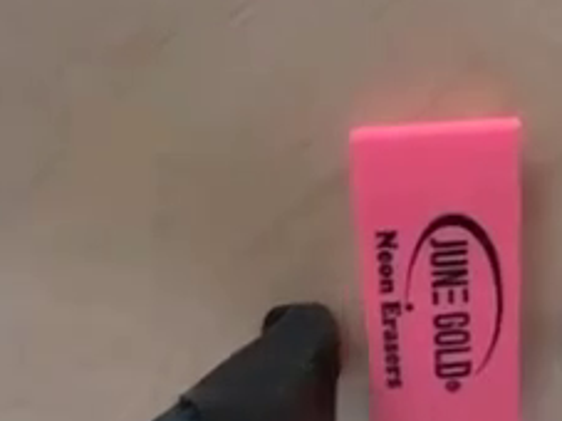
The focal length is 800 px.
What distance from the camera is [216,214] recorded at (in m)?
0.10

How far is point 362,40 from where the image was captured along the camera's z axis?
0.313 ft

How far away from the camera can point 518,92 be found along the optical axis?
0.10 metres

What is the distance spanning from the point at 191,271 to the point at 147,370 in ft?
0.06

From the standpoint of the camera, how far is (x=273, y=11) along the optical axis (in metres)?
0.10

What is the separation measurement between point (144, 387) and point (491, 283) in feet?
0.17

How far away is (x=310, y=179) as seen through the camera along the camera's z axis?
0.10 m

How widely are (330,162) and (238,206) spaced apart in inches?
0.52

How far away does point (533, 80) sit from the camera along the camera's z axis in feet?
0.32

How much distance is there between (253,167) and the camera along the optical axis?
0.335ft

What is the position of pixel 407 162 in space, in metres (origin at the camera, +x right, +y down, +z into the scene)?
(0.015, -0.006, 0.093)

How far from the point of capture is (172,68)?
0.10 metres

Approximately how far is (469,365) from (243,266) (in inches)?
1.26

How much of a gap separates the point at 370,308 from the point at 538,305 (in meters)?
0.03

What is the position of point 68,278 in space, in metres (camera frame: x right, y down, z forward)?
(-0.027, 0.009, 0.109)

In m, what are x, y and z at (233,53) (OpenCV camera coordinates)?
(-0.005, -0.019, 0.097)

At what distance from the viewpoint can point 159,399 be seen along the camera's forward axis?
11.6cm
